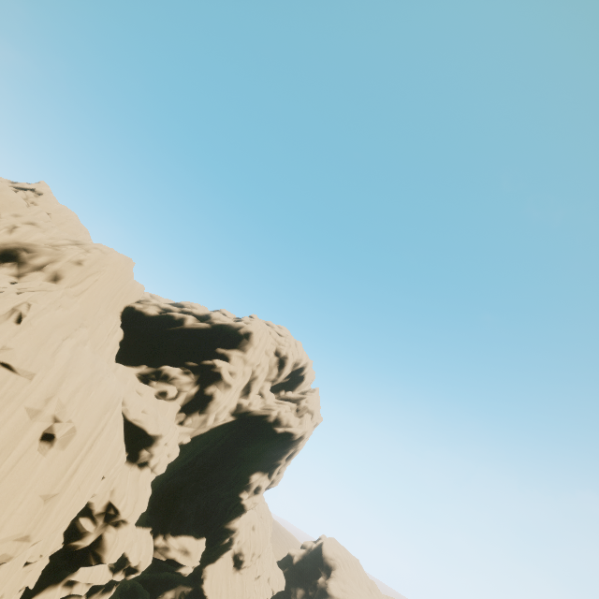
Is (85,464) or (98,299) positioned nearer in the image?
(85,464)

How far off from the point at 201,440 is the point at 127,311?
1755 centimetres

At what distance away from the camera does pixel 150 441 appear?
24.8m

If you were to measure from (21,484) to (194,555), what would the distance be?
31.1m

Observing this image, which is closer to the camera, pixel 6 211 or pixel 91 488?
pixel 91 488

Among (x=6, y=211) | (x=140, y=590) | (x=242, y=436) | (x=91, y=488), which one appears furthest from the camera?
(x=140, y=590)

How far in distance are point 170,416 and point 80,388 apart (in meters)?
11.3

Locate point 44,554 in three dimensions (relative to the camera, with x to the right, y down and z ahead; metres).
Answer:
(-15.58, 15.58, 18.30)

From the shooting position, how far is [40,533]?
581 inches

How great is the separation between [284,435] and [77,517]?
23.4m

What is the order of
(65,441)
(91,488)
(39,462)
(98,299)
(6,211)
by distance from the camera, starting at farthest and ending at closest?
(6,211)
(98,299)
(91,488)
(65,441)
(39,462)

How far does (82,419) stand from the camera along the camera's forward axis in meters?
17.5

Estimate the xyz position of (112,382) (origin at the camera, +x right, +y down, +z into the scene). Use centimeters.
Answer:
(-1377, 611, 2209)

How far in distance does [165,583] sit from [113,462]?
112ft

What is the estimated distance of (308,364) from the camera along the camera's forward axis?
4625 cm

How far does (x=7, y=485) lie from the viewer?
45.4 feet

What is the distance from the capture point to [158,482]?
117 feet

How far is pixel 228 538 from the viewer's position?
42.1m

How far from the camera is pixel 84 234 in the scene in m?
42.2

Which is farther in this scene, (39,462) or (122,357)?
(122,357)

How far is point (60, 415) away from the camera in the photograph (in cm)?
1645

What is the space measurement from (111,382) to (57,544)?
10.4 m

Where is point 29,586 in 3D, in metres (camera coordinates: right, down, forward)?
(-16.90, 17.96, 18.75)
